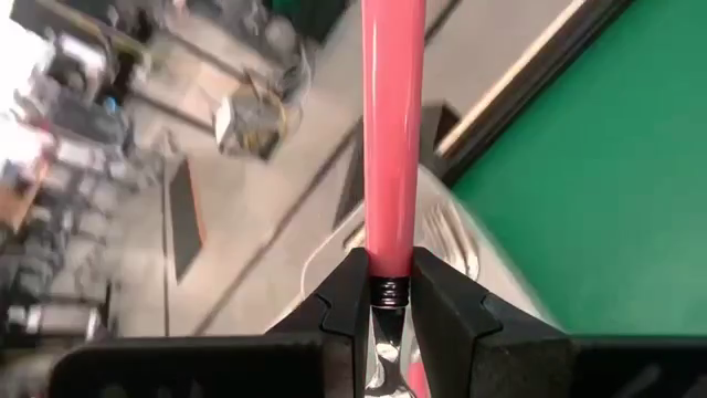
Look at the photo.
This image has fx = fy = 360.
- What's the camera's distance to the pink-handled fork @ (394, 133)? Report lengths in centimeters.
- Estimated at 9.4 cm.
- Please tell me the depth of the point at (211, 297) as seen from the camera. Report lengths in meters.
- That's 2.501 m.
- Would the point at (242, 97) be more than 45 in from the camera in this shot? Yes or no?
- yes
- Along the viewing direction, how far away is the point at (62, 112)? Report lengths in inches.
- It's roughly 110.9 in from the lens.
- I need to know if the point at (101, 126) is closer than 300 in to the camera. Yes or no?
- yes
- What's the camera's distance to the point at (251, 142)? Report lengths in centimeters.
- I'd say 273.2 cm.
